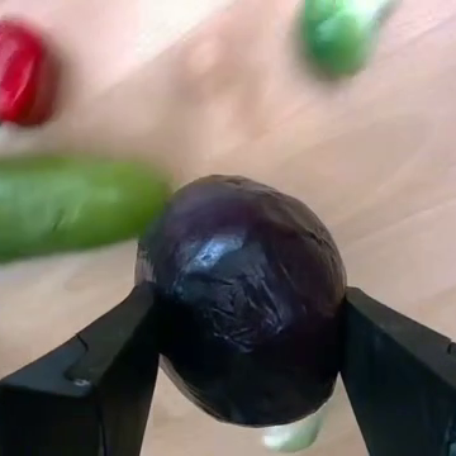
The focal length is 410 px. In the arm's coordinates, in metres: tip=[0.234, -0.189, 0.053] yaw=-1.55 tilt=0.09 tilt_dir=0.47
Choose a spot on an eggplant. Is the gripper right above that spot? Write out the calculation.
Eggplant: pixel (242, 299)
Going straight down, the gripper lands at: (235, 303)
Gap right in the image ≈ 0.000 m
Gap up in the image ≈ 0.011 m
Image right, in the arm's axes = (cos(yaw), sin(yaw)) = (cos(-1.55), sin(-1.55)) = (0.021, -1.000)
Image up, in the arm's axes = (-sin(yaw), cos(yaw)) = (1.000, 0.021)
Move = gap right * image right + gap up * image up = 0.000 * (0.021, -1.000) + 0.011 * (1.000, 0.021) = (0.011, 0.000) m
Goal = tip + move = (0.234, -0.189) + (0.011, 0.000) = (0.245, -0.189) m
Length of the move = sqrt(0.011^2 + 0.000^2) = 0.011 m
Lined up (within 0.02 m)? 0.011 < 0.02, so yes
